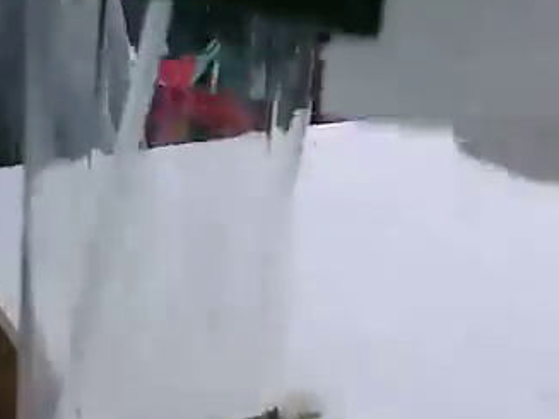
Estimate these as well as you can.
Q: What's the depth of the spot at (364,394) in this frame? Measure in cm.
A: 37.3cm
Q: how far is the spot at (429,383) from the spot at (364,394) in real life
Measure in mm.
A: 35mm
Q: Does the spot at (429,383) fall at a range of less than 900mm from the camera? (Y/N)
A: Y
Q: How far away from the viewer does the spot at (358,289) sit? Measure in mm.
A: 459mm
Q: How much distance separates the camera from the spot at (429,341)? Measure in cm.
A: 41.5cm
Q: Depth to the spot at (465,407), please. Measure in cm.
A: 36.6cm
